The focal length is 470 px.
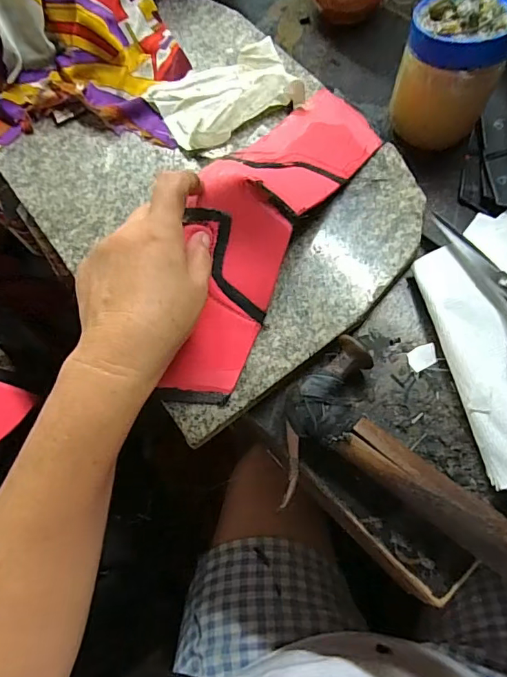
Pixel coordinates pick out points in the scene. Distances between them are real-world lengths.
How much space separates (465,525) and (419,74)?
1.058 ft

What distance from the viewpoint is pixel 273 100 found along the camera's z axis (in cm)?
40.5

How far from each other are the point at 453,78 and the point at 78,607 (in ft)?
1.41

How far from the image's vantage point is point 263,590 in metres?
0.46

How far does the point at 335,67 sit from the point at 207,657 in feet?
1.83

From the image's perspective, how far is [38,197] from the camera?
387 mm

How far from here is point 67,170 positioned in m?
0.40

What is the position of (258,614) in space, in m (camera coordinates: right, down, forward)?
(0.005, 0.256, 0.439)

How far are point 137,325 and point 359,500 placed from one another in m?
0.18

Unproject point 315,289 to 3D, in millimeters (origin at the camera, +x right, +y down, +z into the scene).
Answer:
(46, -36, 346)

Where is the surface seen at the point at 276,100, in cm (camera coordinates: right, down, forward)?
(2.0, -20.4, 40.6)

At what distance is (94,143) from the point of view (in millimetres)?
407

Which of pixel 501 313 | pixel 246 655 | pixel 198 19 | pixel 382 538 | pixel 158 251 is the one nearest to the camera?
pixel 158 251

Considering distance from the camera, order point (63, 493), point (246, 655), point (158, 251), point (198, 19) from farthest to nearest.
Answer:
point (198, 19) > point (246, 655) > point (158, 251) > point (63, 493)

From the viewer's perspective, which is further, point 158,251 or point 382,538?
point 382,538

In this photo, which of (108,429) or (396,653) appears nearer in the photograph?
(108,429)

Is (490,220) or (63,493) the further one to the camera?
(490,220)

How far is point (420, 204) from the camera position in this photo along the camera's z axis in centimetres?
37.1

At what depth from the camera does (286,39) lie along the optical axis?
47.7 centimetres

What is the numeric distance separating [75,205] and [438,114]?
0.30 m

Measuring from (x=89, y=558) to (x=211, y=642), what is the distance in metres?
0.23

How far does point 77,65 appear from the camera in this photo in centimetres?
41.5

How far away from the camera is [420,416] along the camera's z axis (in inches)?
12.81
